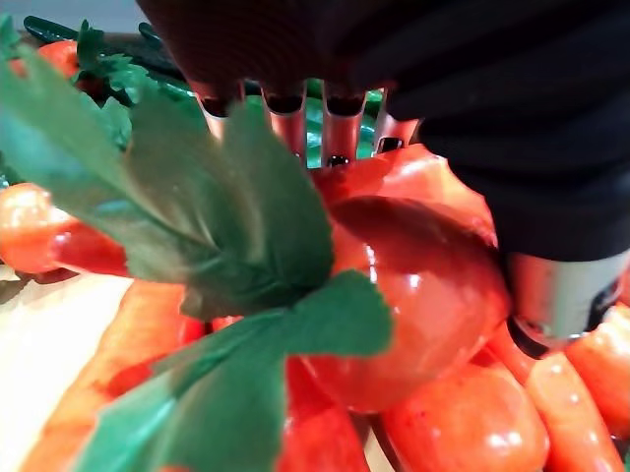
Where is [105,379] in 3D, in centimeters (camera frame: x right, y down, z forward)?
(-6.2, 3.8, 8.5)

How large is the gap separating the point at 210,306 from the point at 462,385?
0.254 ft

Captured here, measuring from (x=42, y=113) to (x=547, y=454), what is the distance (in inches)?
6.44

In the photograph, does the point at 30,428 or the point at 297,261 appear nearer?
the point at 297,261

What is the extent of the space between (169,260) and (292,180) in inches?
1.46

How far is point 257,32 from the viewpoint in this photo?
6.1 cm

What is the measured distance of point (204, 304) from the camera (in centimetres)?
7.7

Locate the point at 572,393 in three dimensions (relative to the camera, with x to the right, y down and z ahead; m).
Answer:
(0.080, 0.048, 0.096)

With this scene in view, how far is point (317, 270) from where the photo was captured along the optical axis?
74 mm

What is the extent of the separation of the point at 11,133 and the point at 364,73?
0.275ft

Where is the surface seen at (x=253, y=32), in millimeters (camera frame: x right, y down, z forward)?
(-14, -44, 62)

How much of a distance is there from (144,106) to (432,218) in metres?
0.075

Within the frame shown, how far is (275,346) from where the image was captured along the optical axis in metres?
0.064

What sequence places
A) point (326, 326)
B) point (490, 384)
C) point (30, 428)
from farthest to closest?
point (30, 428), point (490, 384), point (326, 326)

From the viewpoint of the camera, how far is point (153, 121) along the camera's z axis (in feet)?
0.232

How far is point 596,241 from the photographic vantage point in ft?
0.199

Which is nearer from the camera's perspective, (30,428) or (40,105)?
(40,105)

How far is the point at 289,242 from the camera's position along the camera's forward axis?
0.073m

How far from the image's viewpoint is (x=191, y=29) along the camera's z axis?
6.4cm

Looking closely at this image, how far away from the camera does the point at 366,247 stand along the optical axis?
0.231 ft

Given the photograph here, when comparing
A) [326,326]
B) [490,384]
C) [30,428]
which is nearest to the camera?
[326,326]

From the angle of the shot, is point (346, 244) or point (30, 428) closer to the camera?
point (346, 244)
